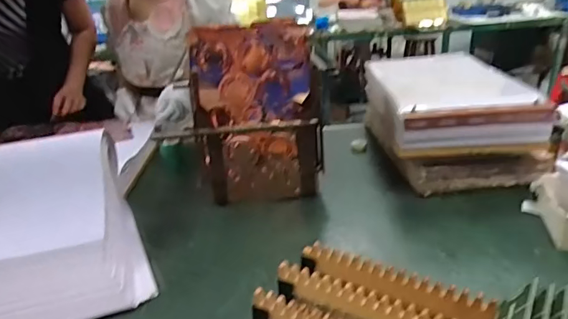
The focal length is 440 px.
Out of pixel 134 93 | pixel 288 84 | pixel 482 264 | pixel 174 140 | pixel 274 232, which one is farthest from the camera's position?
pixel 134 93

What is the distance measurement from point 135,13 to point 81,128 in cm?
39.1

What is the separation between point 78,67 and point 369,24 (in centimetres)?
191.9

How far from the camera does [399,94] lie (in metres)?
0.816

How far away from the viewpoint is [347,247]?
3.905 feet

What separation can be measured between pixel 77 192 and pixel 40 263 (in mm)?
713

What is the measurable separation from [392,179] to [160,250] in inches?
19.00

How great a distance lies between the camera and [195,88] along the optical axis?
30.41 inches

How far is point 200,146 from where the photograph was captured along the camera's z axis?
80.0cm

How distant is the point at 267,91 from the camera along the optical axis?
30.38 inches

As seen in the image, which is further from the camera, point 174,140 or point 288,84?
point 174,140

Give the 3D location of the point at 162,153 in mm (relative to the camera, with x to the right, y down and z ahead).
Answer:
(-280, -14, 1015)

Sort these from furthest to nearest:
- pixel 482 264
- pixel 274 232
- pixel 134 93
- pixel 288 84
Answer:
pixel 134 93, pixel 288 84, pixel 274 232, pixel 482 264

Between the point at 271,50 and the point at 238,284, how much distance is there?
392 millimetres

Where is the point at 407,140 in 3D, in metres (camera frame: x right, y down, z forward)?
(0.213, -0.033, 0.760)

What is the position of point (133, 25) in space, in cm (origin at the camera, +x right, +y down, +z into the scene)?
(-41.6, -37.2, 121.4)

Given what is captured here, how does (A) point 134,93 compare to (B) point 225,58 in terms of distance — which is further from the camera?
(A) point 134,93

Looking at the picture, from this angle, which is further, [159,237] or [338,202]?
[338,202]

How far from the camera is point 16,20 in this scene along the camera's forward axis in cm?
122.0

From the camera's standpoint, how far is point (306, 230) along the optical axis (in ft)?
2.565

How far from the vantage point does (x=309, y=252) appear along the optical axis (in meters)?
0.564

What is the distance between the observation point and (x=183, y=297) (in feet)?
1.933

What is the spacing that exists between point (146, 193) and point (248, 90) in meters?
0.389
